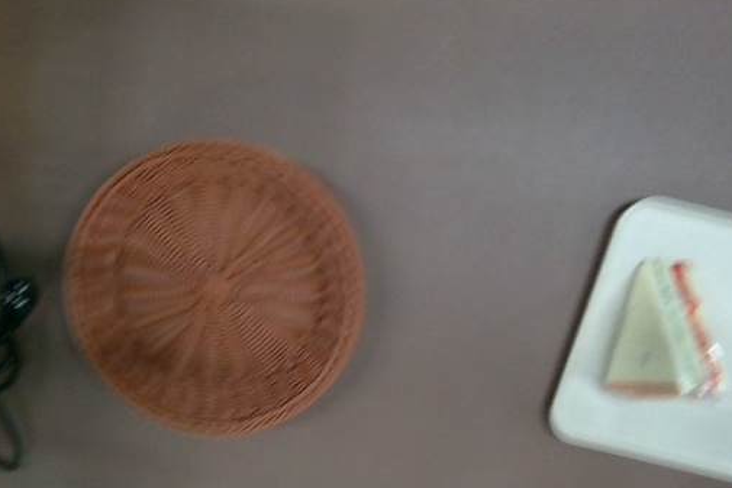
Prompt: Give your best guess for how wide the reddish-brown wicker basket near column 216, row 287 is. A rough figure will do. Say it as you would aloud.
Response: twenty-nine centimetres

Prompt: The sandwich near column 664, row 332 is how far from the camera? A rough figure will do. Say it as you would aloud.
Response: fifty-three centimetres

Prompt: What's the depth to the cream tray near column 635, row 423? A rough figure will do. Say it as you would aloud.
Response: sixty centimetres

Prompt: What is the Euclidean distance between the reddish-brown wicker basket near column 216, row 287 and the sandwich near column 664, row 332? A rough figure will do. Say it as you would aloud.
Response: forty-four centimetres

